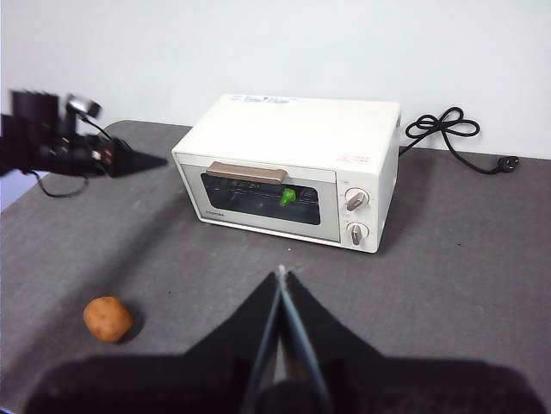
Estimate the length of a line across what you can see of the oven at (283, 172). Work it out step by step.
Actual span: about 26.5 cm
Endpoints: (280, 235), (288, 98)
Span in pixels = sqrt((288 - 280)^2 + (235 - 98)^2) = 137 px
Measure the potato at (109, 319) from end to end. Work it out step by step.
Actual span: about 8.0 cm
Endpoints: (90, 301), (124, 334)
Span in pixels = sqrt((124 - 90)^2 + (334 - 301)^2) = 47 px
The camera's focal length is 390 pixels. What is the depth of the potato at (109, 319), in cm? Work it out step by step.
Distance from the camera = focal length * actual span / span in pixels = 390 * 8.0 / 47 = 66.4 cm
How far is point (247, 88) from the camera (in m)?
0.98
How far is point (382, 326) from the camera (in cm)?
60.3
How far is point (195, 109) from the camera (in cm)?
109.4
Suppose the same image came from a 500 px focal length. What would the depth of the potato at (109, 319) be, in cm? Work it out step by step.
Distance from the camera = focal length * actual span / span in pixels = 500 * 8.0 / 47 = 85.1 cm
